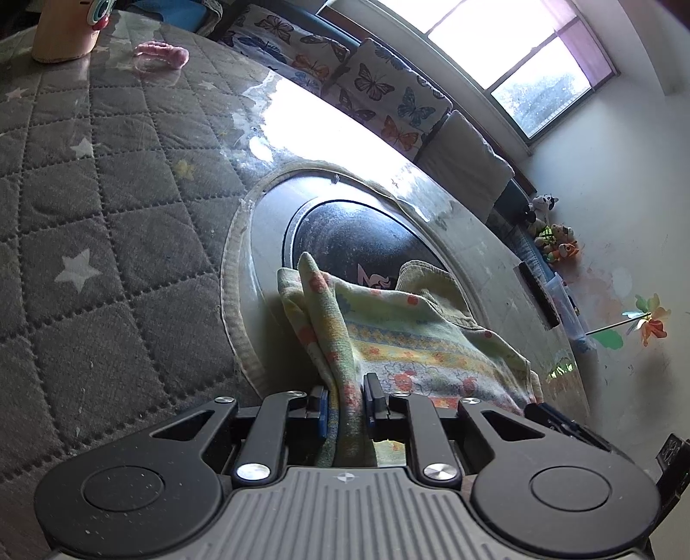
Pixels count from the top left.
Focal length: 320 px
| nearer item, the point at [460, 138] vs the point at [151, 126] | The point at [151, 126] |
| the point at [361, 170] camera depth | 36.6 centimeters |
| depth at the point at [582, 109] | 192.7 centimeters |
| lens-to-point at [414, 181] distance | 47.4 centimeters |
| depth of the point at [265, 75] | 36.9 centimeters |
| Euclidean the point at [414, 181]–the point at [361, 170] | 14.4 centimeters |
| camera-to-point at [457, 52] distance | 188.8 centimeters |
